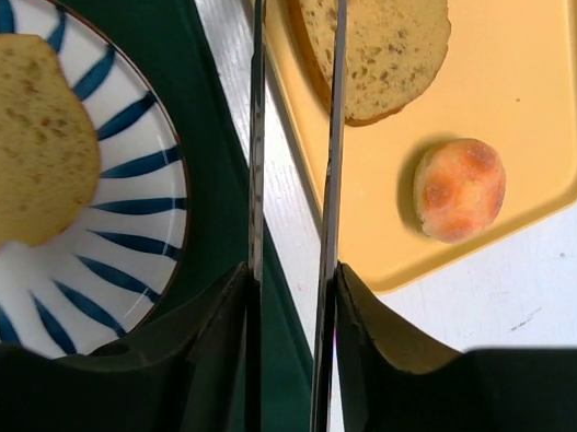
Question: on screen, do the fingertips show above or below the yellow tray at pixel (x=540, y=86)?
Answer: In the frame, the fingertips are below the yellow tray at pixel (x=540, y=86).

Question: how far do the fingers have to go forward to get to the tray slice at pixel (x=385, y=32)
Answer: Roughly 14.5 cm.

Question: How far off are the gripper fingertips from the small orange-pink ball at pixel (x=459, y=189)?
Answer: It measures 15.3 cm.

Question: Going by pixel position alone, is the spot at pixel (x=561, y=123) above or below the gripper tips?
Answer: In the picture, the spot at pixel (x=561, y=123) is above the gripper tips.

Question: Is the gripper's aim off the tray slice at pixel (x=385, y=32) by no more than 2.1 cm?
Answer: no

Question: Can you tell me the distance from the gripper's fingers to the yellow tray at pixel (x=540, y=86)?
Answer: Looks like 25.4 cm.

